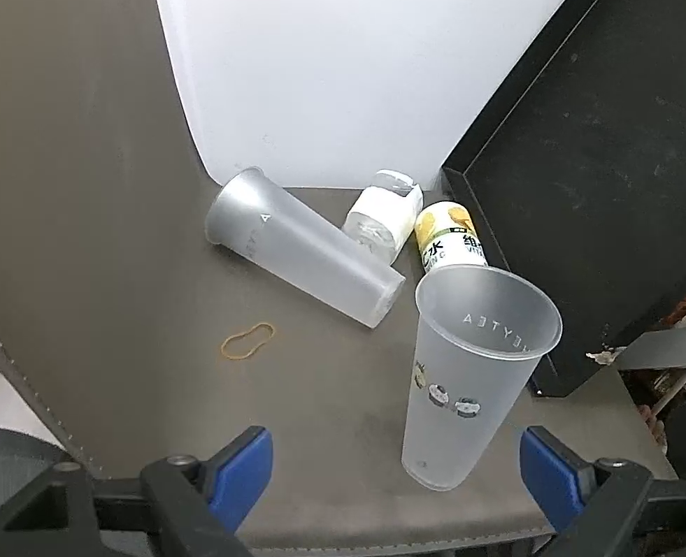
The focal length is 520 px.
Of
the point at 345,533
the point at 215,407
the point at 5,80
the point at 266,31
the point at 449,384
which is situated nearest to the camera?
the point at 5,80

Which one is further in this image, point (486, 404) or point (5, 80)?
point (486, 404)

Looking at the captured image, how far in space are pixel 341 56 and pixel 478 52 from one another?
0.144 meters

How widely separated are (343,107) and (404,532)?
43.0 cm

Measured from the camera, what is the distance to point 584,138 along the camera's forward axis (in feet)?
1.452

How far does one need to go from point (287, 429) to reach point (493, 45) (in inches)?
16.89

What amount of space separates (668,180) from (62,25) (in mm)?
423

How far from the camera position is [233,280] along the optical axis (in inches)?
18.25

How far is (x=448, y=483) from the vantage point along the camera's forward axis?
1.117 ft

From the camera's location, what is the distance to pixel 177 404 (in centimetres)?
36.4

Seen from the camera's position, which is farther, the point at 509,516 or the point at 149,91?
the point at 149,91

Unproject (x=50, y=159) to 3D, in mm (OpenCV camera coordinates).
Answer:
(-152, -63, 238)

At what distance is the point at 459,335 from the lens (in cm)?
32.0

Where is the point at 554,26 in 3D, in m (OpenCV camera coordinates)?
(0.212, -0.267, 0.473)

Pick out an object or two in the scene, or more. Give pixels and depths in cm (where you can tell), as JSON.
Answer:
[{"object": "rubber band", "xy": [248, 340]}, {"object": "grey chair seat", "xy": [334, 404], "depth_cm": 39.2}, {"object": "frosted clear plastic cup", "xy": [467, 377]}, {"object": "black tray", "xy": [649, 160], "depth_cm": 36.2}]

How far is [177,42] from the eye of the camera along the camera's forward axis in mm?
481

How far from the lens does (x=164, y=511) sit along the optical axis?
0.079m

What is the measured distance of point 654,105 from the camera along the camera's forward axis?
0.362 m
